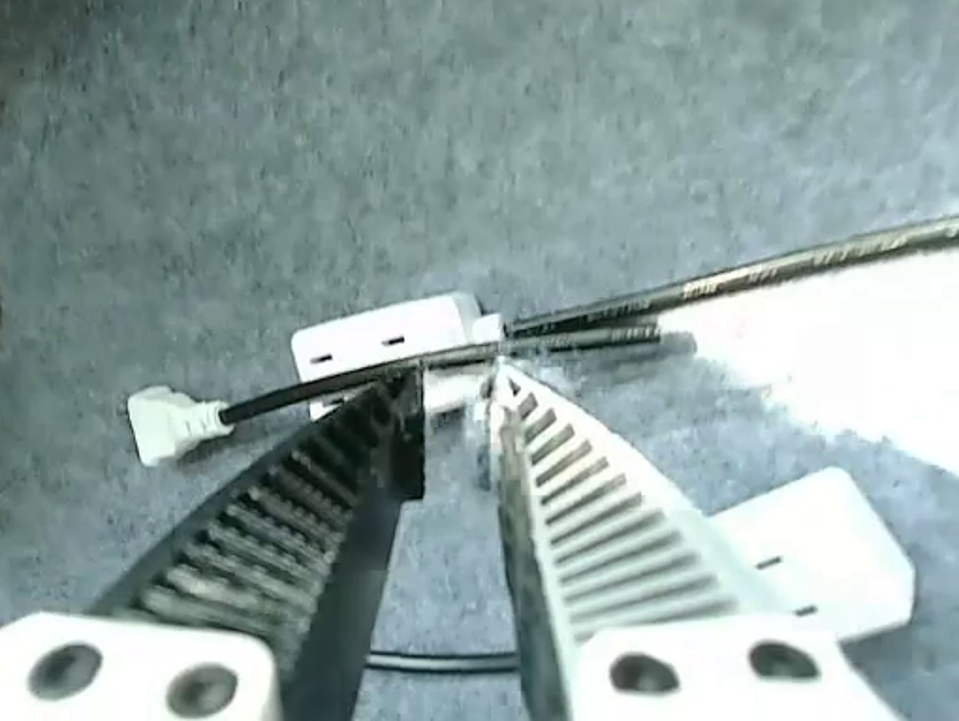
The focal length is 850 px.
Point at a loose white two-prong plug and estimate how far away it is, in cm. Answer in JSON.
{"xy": [162, 424], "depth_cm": 24.9}
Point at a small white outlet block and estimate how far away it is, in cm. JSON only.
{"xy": [390, 339], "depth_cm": 21.2}
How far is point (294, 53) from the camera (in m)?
0.233
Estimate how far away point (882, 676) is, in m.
0.193
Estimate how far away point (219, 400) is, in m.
0.260
